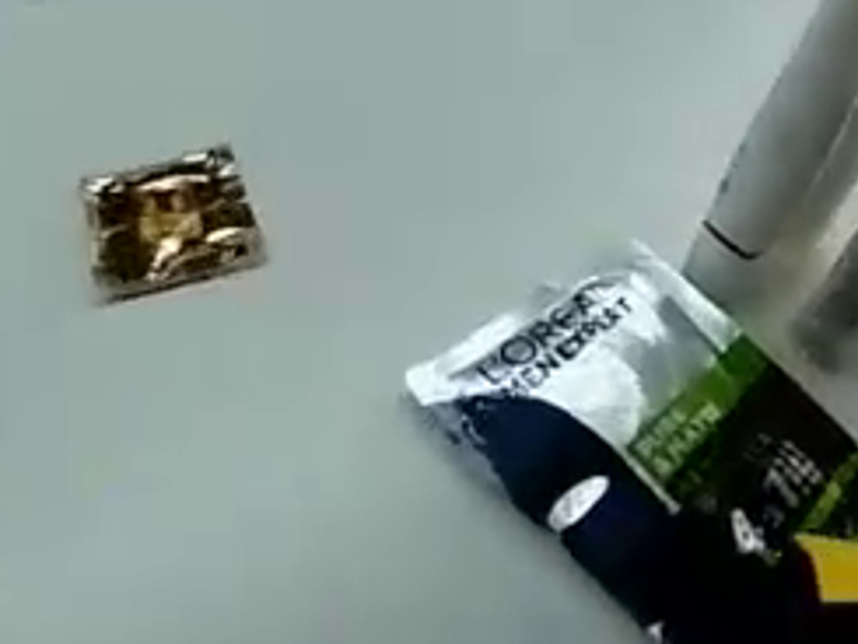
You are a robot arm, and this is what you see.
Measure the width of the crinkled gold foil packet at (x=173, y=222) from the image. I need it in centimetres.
6.3

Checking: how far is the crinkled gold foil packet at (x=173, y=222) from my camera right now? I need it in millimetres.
277

